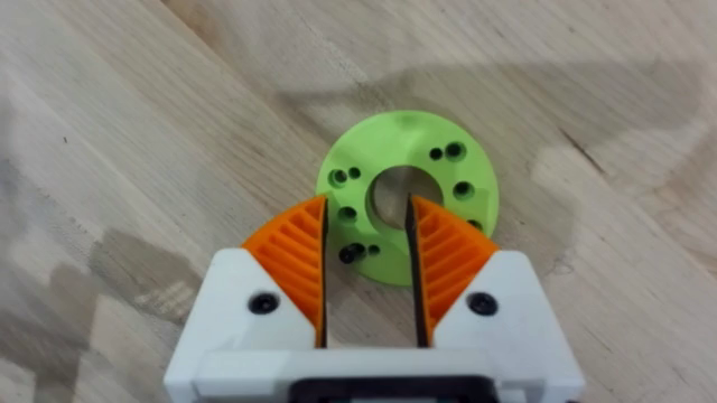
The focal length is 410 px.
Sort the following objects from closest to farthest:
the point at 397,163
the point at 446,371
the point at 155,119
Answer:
the point at 446,371
the point at 397,163
the point at 155,119

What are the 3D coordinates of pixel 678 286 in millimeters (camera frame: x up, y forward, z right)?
(-45, 203, 157)

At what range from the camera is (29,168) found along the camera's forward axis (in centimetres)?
24.7

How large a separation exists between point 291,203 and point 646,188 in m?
0.179

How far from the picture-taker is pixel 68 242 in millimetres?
253

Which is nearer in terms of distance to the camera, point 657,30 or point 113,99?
point 657,30

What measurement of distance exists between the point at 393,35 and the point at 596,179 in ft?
0.400

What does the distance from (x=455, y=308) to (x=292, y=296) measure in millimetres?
51

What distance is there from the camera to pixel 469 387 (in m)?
0.097

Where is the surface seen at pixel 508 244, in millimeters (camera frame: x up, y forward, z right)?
(-25, 212, 75)

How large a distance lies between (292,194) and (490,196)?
4.07 inches

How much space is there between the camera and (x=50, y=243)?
0.255m

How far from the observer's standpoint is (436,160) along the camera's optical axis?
0.650 ft

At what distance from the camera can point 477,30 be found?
0.196 meters

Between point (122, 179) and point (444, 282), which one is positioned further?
point (122, 179)

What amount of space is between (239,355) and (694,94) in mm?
219

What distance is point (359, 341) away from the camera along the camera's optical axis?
236mm

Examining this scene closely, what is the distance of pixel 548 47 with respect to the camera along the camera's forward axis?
19.3 centimetres

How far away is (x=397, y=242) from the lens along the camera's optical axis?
0.677 feet

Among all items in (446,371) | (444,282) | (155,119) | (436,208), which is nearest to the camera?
(446,371)

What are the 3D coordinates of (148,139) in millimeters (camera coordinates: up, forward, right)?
(32, 232, -122)

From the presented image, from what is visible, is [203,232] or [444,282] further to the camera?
[203,232]

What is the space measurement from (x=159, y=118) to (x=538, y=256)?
0.715 ft
